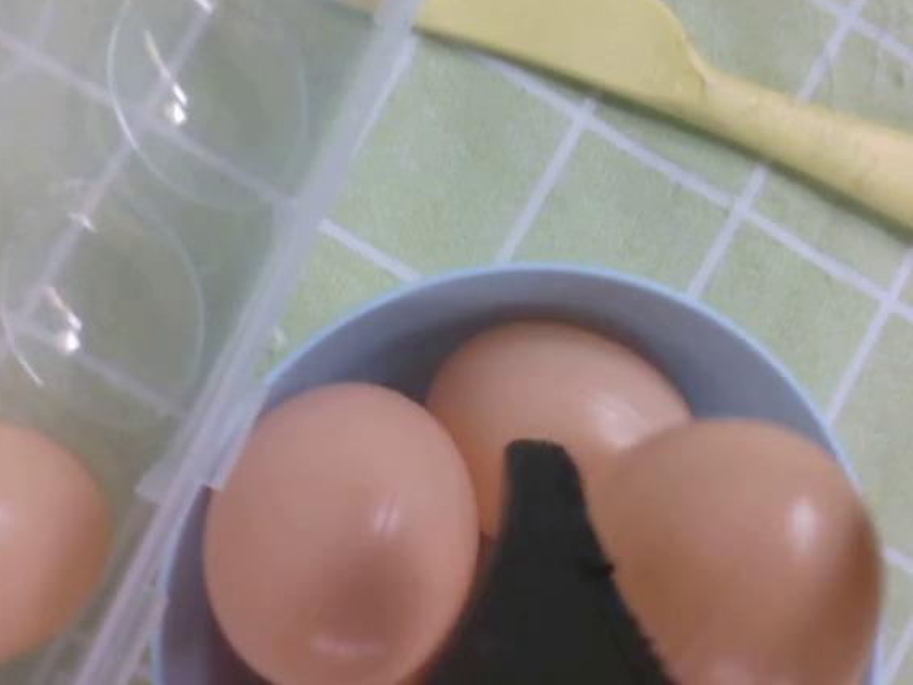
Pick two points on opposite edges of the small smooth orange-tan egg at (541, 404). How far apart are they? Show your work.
True span ≈ 3.7 cm
Edges: (461, 449), (635, 352)
Span in the image = sqrt((635 - 461)^2 + (449 - 352)^2) = 199 px
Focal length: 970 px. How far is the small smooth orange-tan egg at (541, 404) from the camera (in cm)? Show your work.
Depth = focal length * true span / span in the image = 970 * 3.7 / 199 = 18.0 cm
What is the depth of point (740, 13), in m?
0.223
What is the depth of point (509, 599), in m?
0.078
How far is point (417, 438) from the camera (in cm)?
16.0
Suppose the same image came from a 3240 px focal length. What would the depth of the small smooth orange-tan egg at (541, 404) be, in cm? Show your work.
Depth = focal length * true span / span in the image = 3240 * 3.7 / 199 = 60.2 cm
